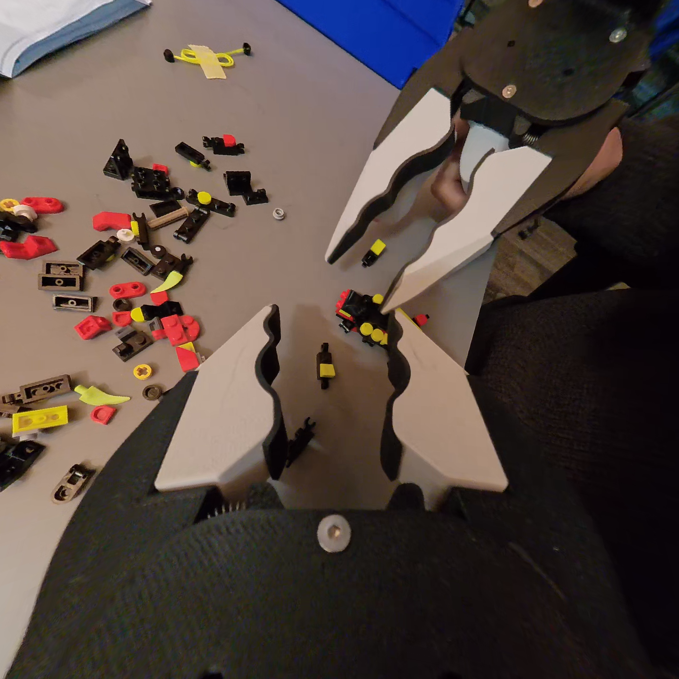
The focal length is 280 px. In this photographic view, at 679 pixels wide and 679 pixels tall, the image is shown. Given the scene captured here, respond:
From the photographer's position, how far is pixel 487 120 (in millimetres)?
148

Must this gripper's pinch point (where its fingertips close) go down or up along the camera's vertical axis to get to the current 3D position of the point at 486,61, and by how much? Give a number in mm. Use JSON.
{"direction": "up", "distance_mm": 118}

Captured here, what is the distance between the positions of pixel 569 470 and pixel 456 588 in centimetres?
16.1

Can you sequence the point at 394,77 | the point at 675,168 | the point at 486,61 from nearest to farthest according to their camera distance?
the point at 486,61 < the point at 675,168 < the point at 394,77

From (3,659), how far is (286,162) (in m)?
0.293

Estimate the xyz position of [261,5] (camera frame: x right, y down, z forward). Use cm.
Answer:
(-7.5, -32.1, 27.4)

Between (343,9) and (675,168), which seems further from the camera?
(343,9)

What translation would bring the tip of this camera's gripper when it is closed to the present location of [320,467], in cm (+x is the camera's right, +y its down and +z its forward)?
(-1.1, 8.7, 0.9)

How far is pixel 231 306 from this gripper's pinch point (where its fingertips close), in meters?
0.069

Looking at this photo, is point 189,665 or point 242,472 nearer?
point 189,665

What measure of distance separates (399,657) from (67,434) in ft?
0.521

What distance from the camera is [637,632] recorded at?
0.372 feet

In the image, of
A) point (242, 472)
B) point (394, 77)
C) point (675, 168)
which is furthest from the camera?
point (394, 77)

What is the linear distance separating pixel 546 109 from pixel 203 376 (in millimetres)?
181

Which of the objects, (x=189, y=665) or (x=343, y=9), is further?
(x=343, y=9)

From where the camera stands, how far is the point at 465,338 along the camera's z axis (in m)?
0.235

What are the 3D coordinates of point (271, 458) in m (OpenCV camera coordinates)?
(-0.017, 0.030, 0.071)

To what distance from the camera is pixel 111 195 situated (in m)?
0.169

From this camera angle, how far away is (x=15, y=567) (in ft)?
0.363

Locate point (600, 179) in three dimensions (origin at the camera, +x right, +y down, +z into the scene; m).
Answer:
(0.204, -0.126, 0.223)

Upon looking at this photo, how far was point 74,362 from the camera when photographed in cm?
13.8

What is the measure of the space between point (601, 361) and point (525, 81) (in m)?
0.171

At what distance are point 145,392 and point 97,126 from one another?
0.174 metres

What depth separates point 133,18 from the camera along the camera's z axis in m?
0.215

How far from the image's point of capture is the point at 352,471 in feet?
0.547

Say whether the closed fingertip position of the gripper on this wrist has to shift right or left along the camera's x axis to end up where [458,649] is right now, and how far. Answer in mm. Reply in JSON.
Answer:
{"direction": "right", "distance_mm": 16}

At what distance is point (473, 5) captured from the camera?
6.323 ft
